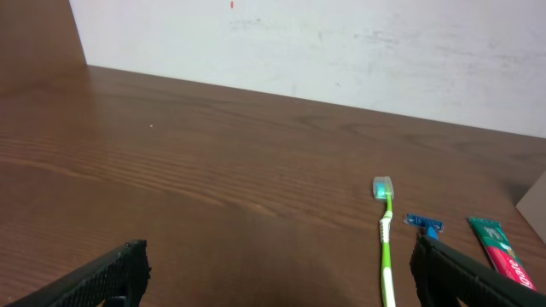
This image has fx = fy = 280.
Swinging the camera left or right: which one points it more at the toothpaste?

Right

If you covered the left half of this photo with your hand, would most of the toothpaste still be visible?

Yes

